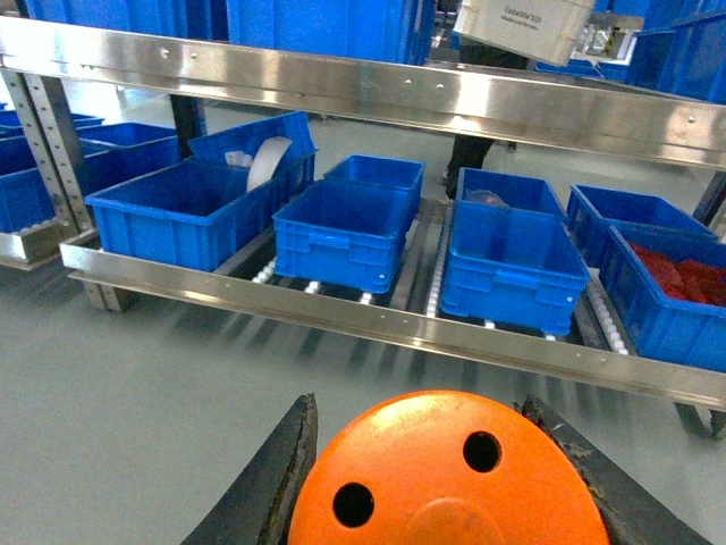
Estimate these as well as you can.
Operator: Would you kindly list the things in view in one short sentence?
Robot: There are blue plastic bins, metal rails and rollers, a white box-like object, a white curved piece, some red items and an orange rounded part with two dark holes.
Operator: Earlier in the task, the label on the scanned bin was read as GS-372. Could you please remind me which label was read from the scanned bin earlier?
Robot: It was GS-372.
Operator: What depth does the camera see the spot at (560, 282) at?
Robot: 1074 millimetres
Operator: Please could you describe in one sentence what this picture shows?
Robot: The picture shows an industrial metal rack or conveyor holding several bins above a grey floor, with part of the gripper visible at the bottom edge.
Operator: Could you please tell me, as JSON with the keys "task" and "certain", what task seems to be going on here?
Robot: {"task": "possibly handling or sorting items in bins at a metal conveyor or rack", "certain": false}
